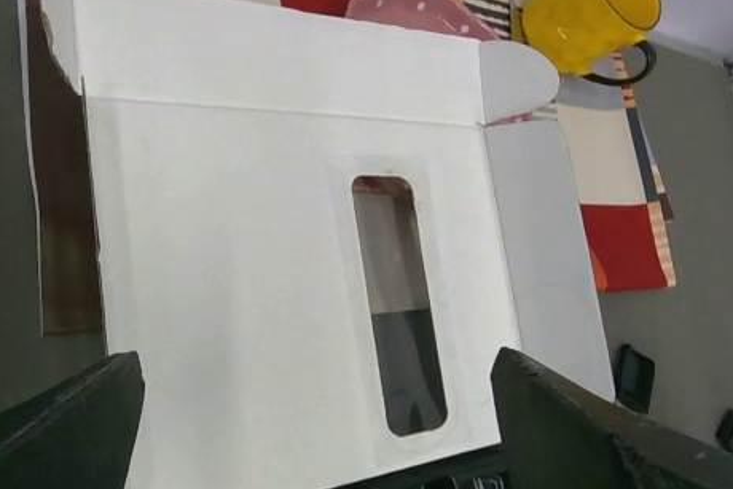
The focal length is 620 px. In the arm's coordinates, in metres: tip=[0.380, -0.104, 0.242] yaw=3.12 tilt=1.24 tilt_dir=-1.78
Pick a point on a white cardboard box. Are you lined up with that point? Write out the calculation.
White cardboard box: pixel (236, 115)
Where the gripper would land if it went straight down: (153, 424)
Error right in the picture: about 0.028 m
Error up in the picture: about 0.161 m
Picture right, in the arm's axes = (cos(yaw), sin(yaw)) = (cos(3.12), sin(3.12)) = (-1.000, 0.022)
Picture up, in the arm's axes = (-sin(yaw), cos(yaw)) = (-0.022, -1.000)
Move = error right * picture right + error up * picture up = 0.028 * (-1.000, 0.022) + 0.161 * (-0.022, -1.000) = (-0.032, -0.160) m
Target = tip + move = (0.380, -0.104) + (-0.032, -0.160) = (0.348, -0.264) m
Distance to move = sqrt((-0.032)^2 + (-0.160)^2) = 0.163 m
Lined up (within 0.02 m)? 0.163 >= 0.02, so no
